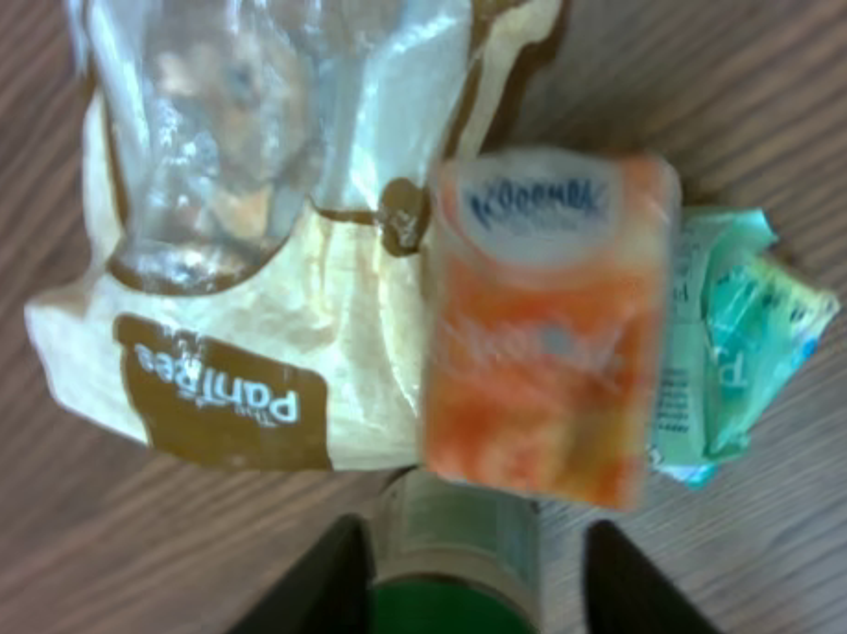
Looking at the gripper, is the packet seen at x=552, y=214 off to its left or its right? right
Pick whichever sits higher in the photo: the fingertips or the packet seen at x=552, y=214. the packet seen at x=552, y=214
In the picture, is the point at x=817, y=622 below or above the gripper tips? below
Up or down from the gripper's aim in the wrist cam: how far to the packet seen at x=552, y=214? up by 1.5 in
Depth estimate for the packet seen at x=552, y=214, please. 5.2 in
